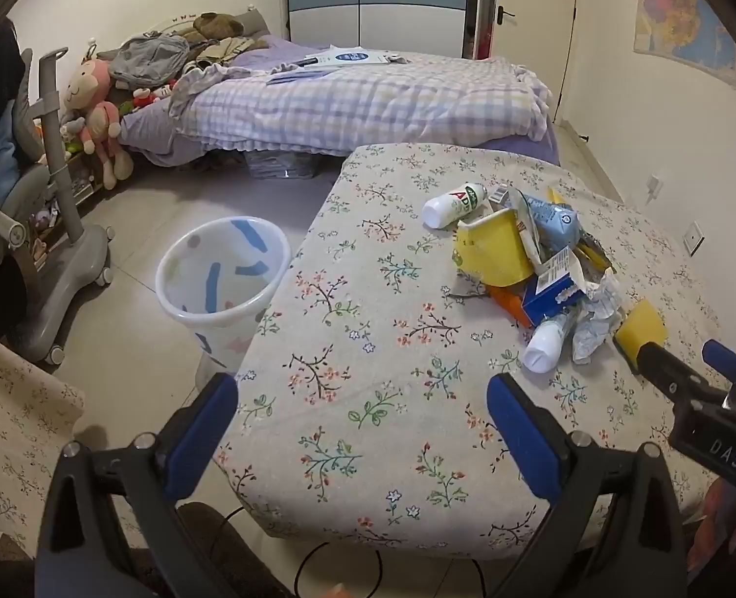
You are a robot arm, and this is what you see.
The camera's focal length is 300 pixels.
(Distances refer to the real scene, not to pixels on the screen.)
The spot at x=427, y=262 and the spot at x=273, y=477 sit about 259 millimetres from each other.
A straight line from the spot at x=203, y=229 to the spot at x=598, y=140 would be 2265 millimetres long.
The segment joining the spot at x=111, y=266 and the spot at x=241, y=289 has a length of 730 millimetres.
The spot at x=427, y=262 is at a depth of 325 millimetres.
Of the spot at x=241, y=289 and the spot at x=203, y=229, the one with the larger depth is the spot at x=241, y=289.
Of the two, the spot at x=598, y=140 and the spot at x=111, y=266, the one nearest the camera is the spot at x=111, y=266.
